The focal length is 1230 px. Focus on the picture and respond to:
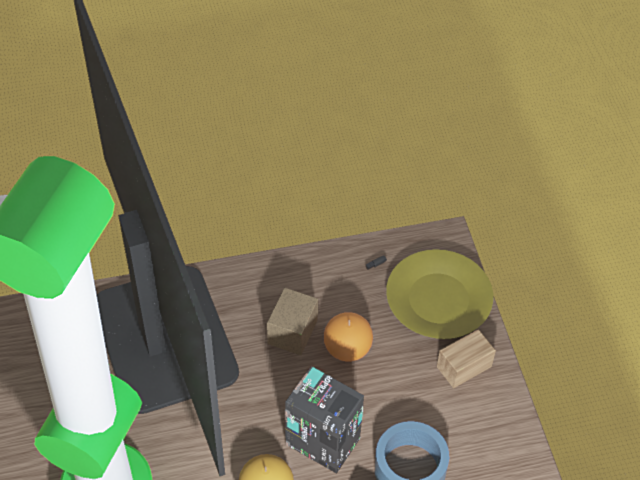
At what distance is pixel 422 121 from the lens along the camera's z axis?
118.91 inches

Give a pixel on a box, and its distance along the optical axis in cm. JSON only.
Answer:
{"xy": [323, 419], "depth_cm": 159.1}

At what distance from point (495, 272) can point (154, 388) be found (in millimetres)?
1199

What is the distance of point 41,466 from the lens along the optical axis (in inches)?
66.18

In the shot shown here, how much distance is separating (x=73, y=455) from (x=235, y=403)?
33.4 cm

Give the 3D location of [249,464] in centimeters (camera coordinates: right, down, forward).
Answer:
(-9.3, 29.7, 162.3)

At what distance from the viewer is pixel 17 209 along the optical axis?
1.124 m

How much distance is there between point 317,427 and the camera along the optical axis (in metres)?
1.608

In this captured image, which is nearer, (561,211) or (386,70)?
(561,211)

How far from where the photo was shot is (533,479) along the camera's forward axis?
168.2 centimetres

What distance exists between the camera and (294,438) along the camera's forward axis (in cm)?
167.4

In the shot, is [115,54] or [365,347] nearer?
[365,347]

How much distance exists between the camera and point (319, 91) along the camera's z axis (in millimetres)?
3074

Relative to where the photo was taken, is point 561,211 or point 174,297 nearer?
point 174,297

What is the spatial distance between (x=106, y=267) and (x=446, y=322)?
1137mm

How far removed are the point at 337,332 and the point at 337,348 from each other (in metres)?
0.023

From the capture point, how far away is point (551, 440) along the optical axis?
2511mm

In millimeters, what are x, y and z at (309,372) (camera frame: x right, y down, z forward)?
(-14, 176, 1632)
